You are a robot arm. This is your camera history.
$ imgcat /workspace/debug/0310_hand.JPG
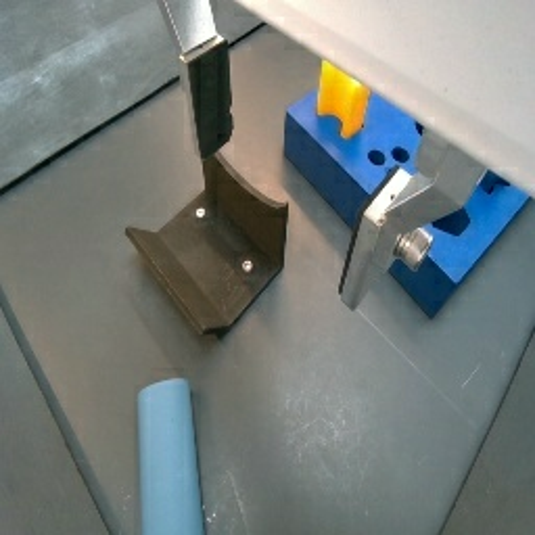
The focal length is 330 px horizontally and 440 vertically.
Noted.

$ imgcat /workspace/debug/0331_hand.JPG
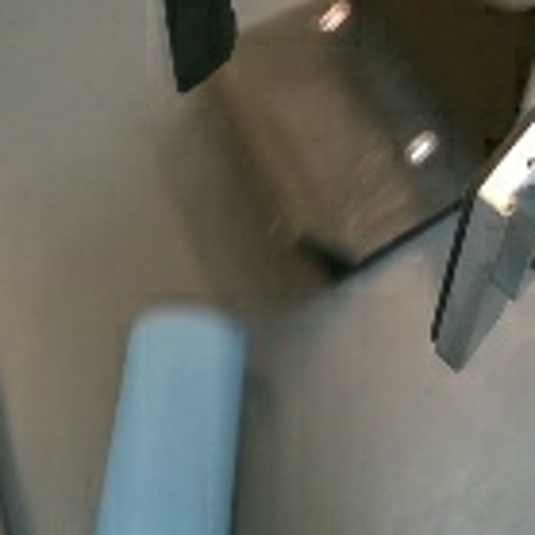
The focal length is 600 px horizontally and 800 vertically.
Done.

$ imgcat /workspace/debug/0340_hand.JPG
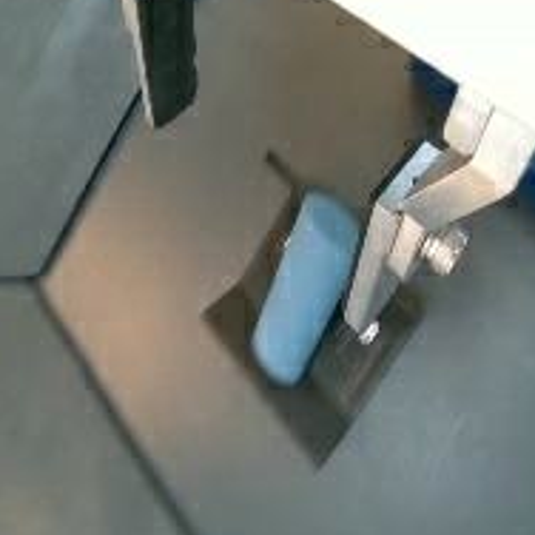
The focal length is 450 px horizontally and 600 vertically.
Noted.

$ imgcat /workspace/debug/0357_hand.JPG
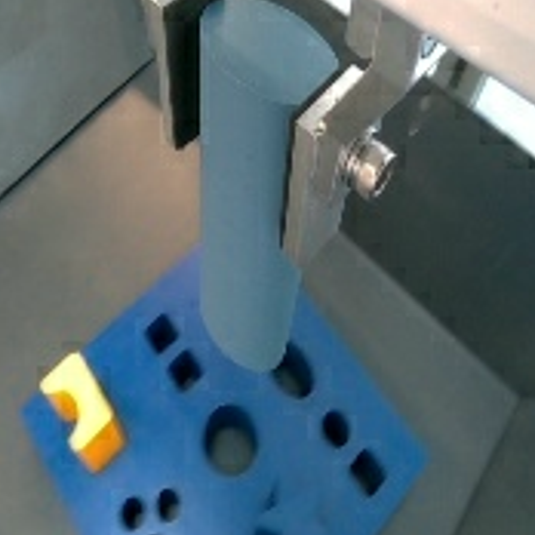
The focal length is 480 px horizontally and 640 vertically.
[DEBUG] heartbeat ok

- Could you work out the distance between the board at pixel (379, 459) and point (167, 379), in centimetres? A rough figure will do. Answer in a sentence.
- Going straight from the board at pixel (379, 459) to point (167, 379) covers 17 centimeters.
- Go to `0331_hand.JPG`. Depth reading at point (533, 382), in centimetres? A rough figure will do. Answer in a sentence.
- Relative to the camera, point (533, 382) sits at a depth of 22 centimeters.
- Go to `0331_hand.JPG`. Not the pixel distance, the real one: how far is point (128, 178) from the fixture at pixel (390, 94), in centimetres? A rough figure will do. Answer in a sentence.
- distance from point (128, 178) to the fixture at pixel (390, 94) is roughly 13 centimeters
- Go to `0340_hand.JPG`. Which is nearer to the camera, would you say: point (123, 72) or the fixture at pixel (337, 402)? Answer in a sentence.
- Out of point (123, 72) and the fixture at pixel (337, 402), closest to the camera is the fixture at pixel (337, 402).
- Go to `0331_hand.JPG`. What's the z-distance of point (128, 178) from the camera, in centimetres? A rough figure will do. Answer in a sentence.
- Point (128, 178) lies at roughly 28 centimeters from the camera.
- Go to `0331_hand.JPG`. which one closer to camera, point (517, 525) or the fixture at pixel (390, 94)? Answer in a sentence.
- Between point (517, 525) and the fixture at pixel (390, 94), the one closer to the camera is point (517, 525).
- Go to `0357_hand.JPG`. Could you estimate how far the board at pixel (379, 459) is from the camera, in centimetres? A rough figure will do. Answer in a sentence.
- The estimated depth of the board at pixel (379, 459) from the camera is 37 centimeters.
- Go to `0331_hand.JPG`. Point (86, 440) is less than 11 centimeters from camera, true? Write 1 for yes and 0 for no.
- 0
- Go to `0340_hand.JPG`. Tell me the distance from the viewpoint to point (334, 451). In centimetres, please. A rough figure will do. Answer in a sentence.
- From where the picture was taken, point (334, 451) is about 33 centimeters away.
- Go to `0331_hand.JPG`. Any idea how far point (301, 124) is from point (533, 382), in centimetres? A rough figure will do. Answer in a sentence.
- The actual distance between point (301, 124) and point (533, 382) is close to 13 centimeters.
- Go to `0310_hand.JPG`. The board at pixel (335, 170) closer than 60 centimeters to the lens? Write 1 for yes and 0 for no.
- 1
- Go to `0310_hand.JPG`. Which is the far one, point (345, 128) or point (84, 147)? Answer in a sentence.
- Of point (345, 128) and point (84, 147), the one with the larger depth is point (84, 147).
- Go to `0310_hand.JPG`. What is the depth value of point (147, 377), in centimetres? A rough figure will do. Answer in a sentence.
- The distance from the camera to point (147, 377) is 29 centimeters.
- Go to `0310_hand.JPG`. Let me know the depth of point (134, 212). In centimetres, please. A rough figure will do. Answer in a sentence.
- Point (134, 212) is at a depth of 38 centimeters.
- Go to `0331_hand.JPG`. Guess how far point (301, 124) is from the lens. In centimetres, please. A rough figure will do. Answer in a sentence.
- The depth at point (301, 124) is 28 centimeters.
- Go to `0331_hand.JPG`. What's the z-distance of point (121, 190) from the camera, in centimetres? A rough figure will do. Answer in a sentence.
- The estimated depth of point (121, 190) from the camera is 28 centimeters.
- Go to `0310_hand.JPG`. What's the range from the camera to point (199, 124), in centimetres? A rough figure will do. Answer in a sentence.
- The z-distance from the camera to point (199, 124) is 15 centimeters.
